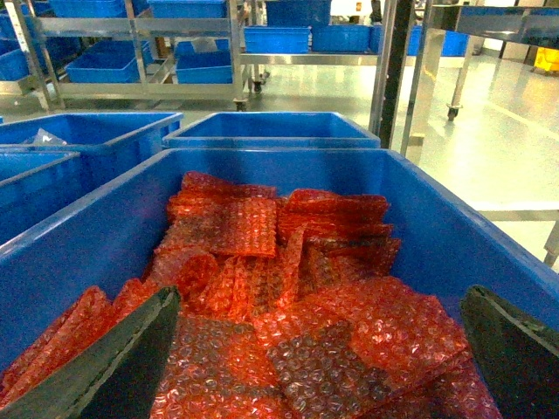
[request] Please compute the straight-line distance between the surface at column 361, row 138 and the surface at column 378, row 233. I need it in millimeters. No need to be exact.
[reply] About 205 mm.
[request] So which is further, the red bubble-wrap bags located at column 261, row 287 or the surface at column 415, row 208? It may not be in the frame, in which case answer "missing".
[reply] The surface at column 415, row 208.
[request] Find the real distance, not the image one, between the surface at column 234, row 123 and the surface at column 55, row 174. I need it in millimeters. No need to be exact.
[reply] About 566 mm.
